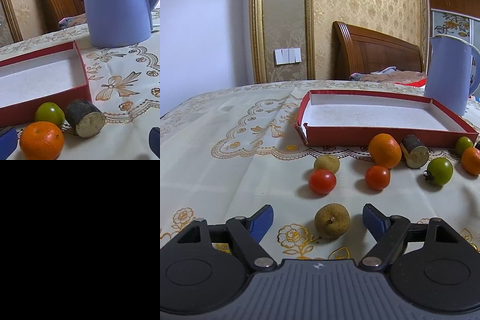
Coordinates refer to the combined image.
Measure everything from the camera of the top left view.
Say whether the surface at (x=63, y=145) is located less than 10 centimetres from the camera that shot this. no
